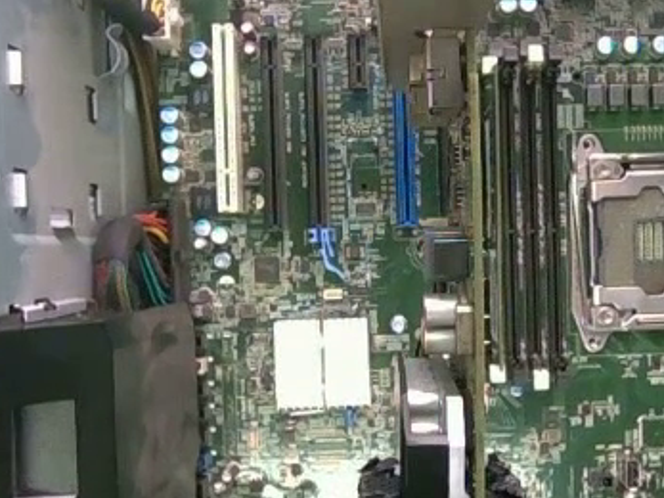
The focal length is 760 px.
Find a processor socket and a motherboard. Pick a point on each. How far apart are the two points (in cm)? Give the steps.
Processor socket: at (647, 213), depth ≈ 35.7 cm
Motherboard: at (657, 152), depth ≈ 35.8 cm
Offset across the image ≈ 3.0 cm
Depth offset = 35.8 − 35.7 = 0.1 cm
Distance = √(offset across the image² + depth offset²) = √(3.0² + 0.1²) = 3.0 cm
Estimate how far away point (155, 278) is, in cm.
32.3
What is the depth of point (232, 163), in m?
0.343
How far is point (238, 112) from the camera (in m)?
0.349
